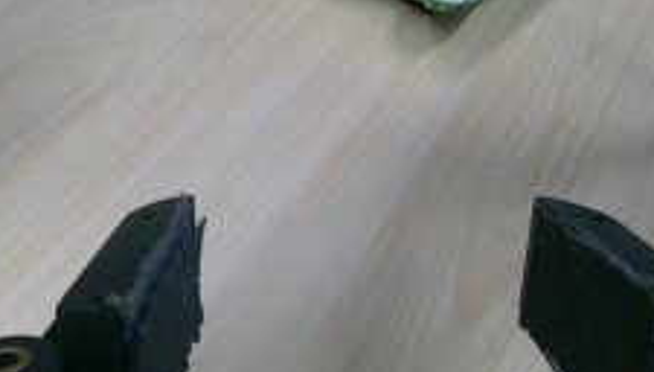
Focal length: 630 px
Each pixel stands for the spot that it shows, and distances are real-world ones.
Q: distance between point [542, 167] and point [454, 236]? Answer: 51 mm
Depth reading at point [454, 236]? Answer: 212 mm
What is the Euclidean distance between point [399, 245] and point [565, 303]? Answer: 116 mm
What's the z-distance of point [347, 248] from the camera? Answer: 204 mm
